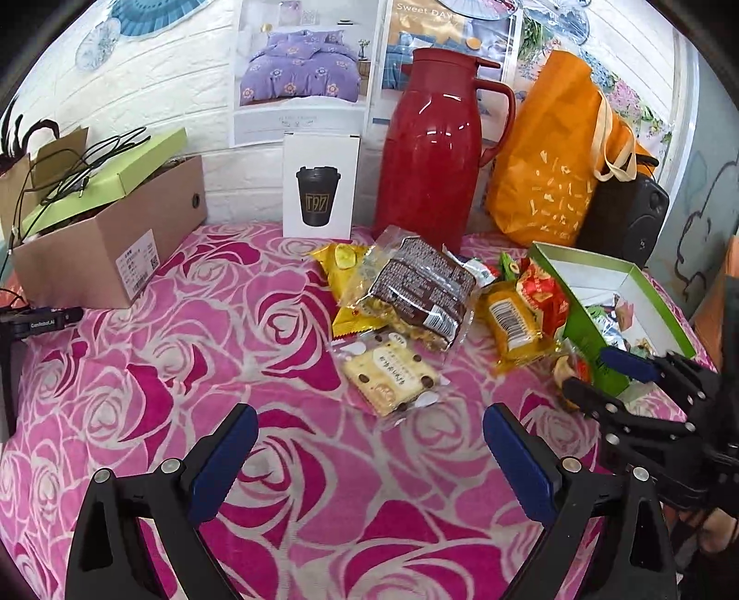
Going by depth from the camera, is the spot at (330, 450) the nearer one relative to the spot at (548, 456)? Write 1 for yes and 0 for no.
0
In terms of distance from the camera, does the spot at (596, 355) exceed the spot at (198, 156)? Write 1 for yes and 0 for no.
0
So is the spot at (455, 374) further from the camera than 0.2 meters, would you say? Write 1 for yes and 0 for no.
1
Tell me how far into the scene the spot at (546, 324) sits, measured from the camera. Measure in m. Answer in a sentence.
The camera's distance to the spot at (546, 324) comes out to 0.234 meters.
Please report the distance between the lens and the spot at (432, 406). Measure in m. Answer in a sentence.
Seen from the camera, the spot at (432, 406) lies at a depth of 0.211 meters.
